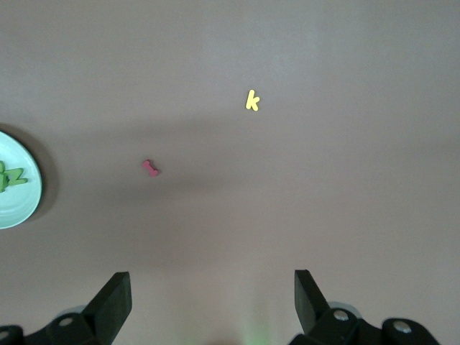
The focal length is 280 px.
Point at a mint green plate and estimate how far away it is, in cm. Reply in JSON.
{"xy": [21, 194], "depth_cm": 52.6}
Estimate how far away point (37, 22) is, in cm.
45.2
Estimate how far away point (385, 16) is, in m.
0.468
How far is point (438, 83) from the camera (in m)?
0.503
